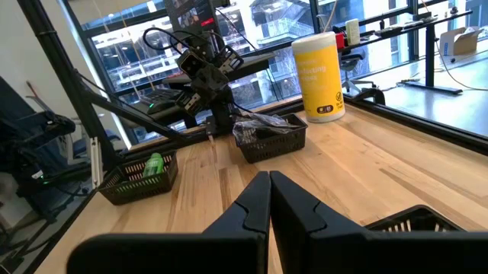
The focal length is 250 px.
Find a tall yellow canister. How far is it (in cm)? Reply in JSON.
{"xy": [314, 48], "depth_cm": 57.9}
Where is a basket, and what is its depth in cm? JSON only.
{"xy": [126, 187], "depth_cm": 50.4}
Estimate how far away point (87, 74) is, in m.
3.32
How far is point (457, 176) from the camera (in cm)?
34.6
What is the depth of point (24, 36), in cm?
287.8
